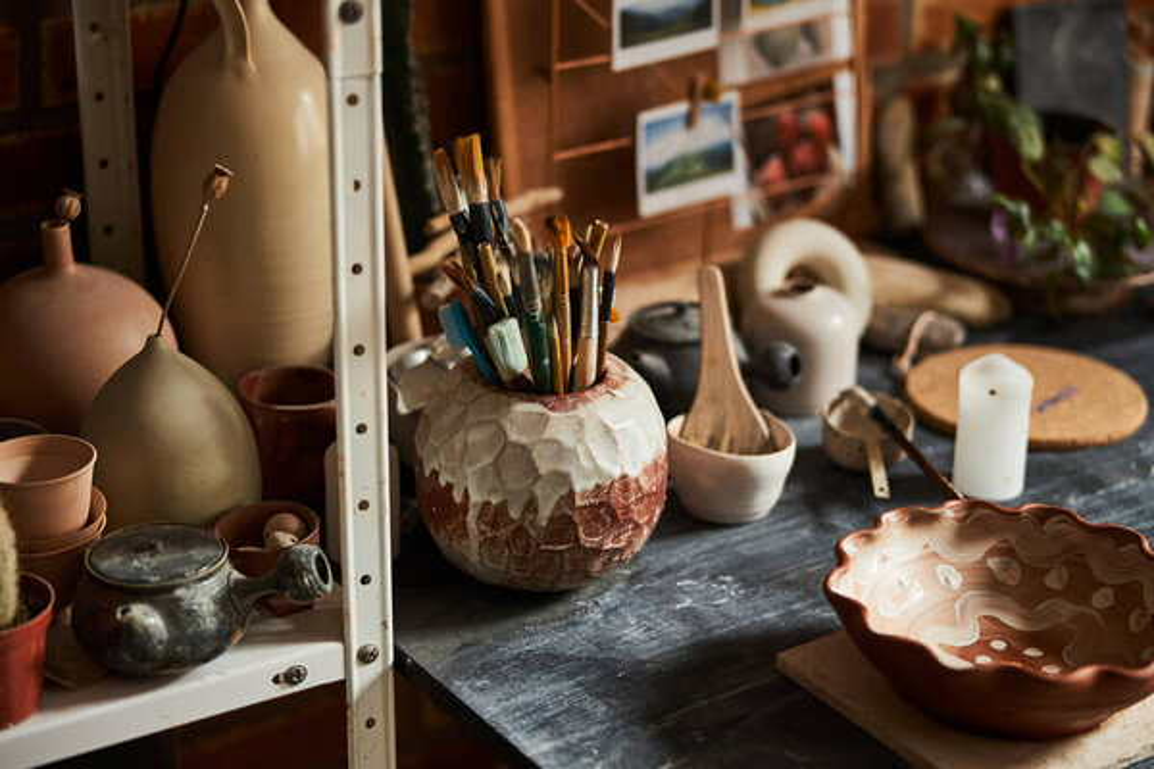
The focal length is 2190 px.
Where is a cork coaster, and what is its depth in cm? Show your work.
Pixel: (1056, 395)
Edges: (906, 379), (1147, 408)
Span in pixels = √((1147 - 906)² + (408 - 379)²) = 243 px
True span ≈ 19.9 cm
Depth = focal length · true span / span in pixels = 2190 · 19.9 / 243 = 179.3 cm
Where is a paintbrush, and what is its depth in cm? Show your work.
Pixel: (531, 308)
Edges: (520, 220), (545, 391)
Span in pixels = √((545 - 520)² + (391 - 220)²) = 173 px
True span ≈ 11.4 cm
Depth = focal length · true span / span in pixels = 2190 · 11.4 / 173 = 144.3 cm
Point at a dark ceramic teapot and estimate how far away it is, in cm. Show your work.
Pixel: (177, 596)
Edges: (74, 614), (331, 571)
Span in pixels = √((331 - 74)² + (614 - 571)²) = 261 px
True span ≈ 15.8 cm
Depth = focal length · true span / span in pixels = 2190 · 15.8 / 261 = 132.6 cm
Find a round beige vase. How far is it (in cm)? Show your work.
Pixel: (541, 477)
Edges: (418, 483), (668, 470)
Span in pixels = √((668 - 418)² + (483 - 470)²) = 250 px
True span ≈ 16.6 cm
Depth = focal length · true span / span in pixels = 2190 · 16.6 / 250 = 145.4 cm
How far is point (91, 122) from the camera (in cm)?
157.0
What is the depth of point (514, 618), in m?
1.487
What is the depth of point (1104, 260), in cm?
193.9
